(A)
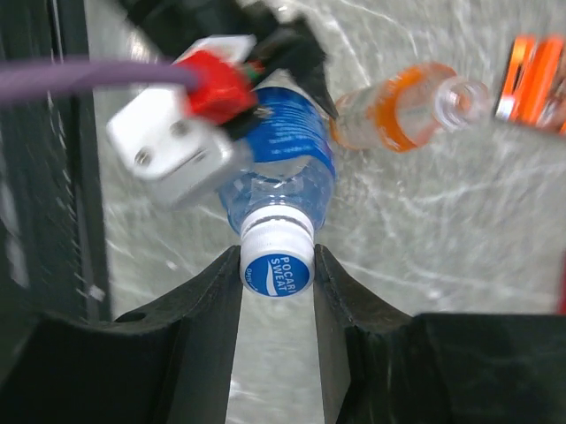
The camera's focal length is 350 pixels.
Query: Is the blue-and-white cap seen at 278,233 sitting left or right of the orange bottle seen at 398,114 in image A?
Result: left
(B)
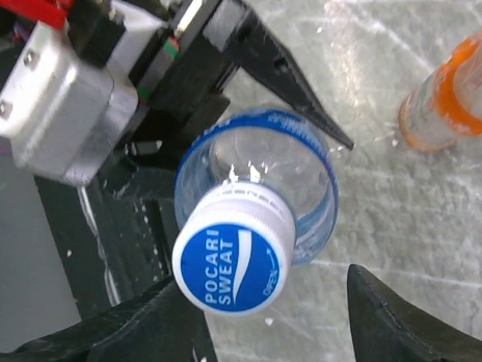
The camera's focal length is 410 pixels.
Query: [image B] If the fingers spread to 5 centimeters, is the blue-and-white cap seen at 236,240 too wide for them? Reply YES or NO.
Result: NO
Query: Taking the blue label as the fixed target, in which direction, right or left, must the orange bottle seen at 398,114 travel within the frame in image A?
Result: left
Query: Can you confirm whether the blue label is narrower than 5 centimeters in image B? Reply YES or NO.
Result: YES
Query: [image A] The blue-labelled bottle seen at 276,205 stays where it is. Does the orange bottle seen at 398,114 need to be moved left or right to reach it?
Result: left
